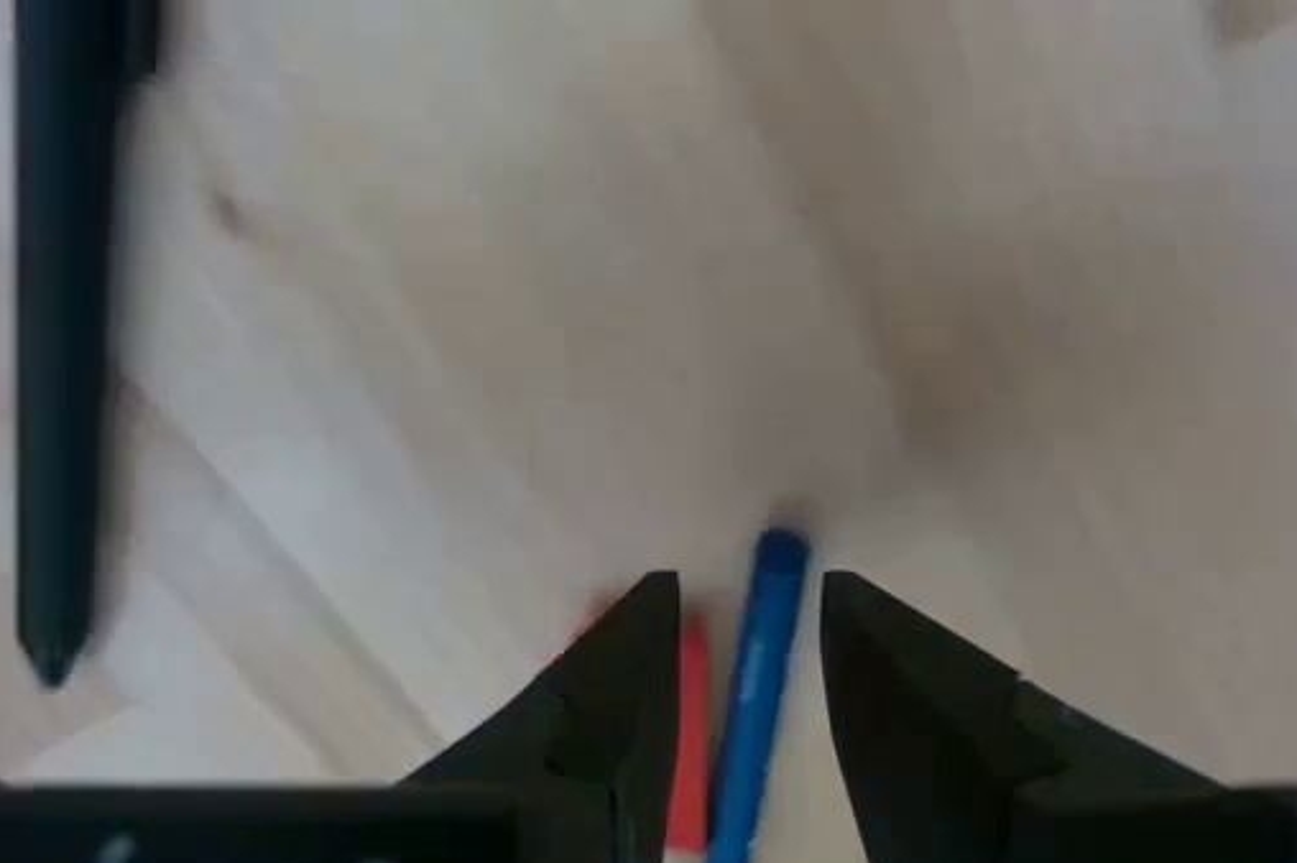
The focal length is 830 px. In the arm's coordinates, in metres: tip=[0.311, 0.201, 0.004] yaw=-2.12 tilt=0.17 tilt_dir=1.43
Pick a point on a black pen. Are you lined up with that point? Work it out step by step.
Black pen: at (88, 39)
Spot straight below the gripper: (770, 556)
Offset right in the picture ≈ -0.082 m
Offset up in the picture ≈ 0.067 m
Picture right, in the arm's axes = (cos(yaw), sin(yaw)) = (cos(-2.12), sin(-2.12)) = (-0.522, -0.853)
Picture up, in the arm's axes = (-sin(yaw), cos(yaw)) = (0.853, -0.522)
Move = offset right × picture right + offset up × picture up = -0.082 × (-0.522, -0.853) + 0.067 × (0.853, -0.522) = (0.100, 0.035) m
New position = tip + move = (0.311, 0.201) + (0.100, 0.035) = (0.411, 0.236) m
Distance to move = √(0.100² + 0.035²) = 0.106 m
Lined up (within 0.02 m)? 0.106 ≥ 0.02, so no
